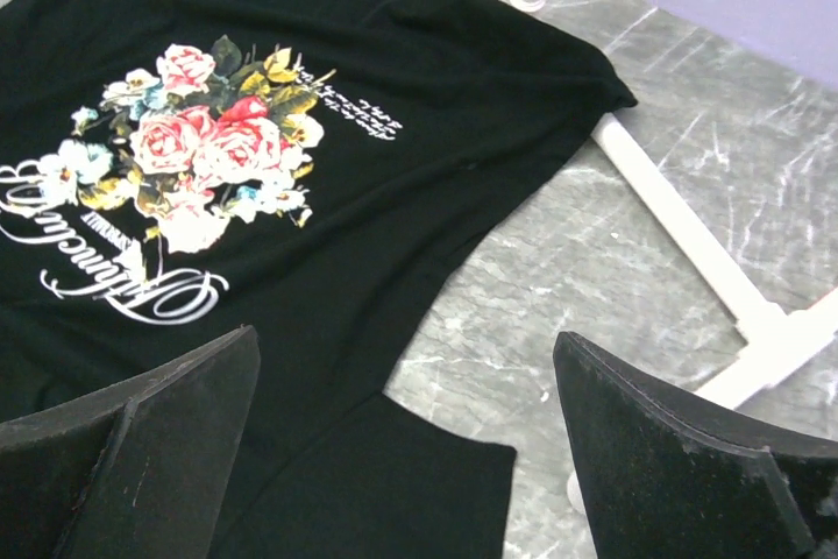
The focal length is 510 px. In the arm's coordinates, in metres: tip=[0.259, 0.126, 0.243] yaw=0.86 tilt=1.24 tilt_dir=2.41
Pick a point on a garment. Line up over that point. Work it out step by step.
Garment: at (258, 157)
Where the gripper would land: (398, 418)
Gap right in the image ~ -0.124 m
Gap up in the image ~ 0.213 m
Image right, in the arm's axes = (cos(yaw), sin(yaw)) = (cos(0.86), sin(0.86)) = (0.652, 0.758)
Image up, in the arm's axes = (-sin(yaw), cos(yaw)) = (-0.758, 0.652)
Move = gap right * image right + gap up * image up = -0.124 * (0.652, 0.758) + 0.213 * (-0.758, 0.652) = (-0.242, 0.045) m
Goal = tip + move = (0.259, 0.126) + (-0.242, 0.045) = (0.017, 0.171) m
Length of the move = sqrt((-0.242)**2 + 0.045**2) = 0.246 m
Already lined up (within 0.02 m)? 0.246 >= 0.02, so no
